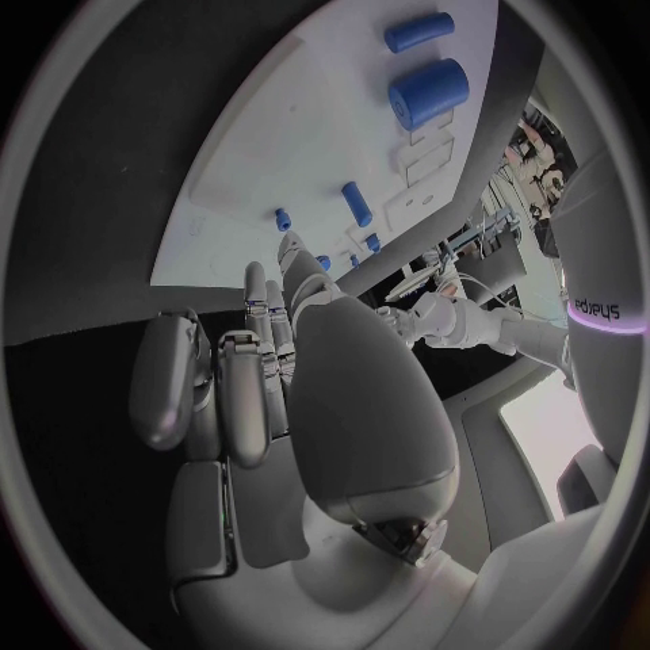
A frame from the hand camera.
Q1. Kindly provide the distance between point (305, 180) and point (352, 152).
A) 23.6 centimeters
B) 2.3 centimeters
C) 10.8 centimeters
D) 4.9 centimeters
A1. D

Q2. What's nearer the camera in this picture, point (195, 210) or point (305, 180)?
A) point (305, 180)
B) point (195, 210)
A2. B

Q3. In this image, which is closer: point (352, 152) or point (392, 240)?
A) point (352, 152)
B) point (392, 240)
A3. A

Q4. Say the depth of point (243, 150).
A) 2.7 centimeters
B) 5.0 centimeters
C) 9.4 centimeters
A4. C

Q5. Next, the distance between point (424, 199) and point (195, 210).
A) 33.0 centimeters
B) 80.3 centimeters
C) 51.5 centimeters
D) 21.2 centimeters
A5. A

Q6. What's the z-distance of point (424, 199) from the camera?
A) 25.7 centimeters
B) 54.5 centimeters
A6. A

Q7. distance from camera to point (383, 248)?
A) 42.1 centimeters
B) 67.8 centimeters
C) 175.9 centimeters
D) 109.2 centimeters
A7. A

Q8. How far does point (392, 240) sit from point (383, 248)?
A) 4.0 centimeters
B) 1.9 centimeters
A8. A

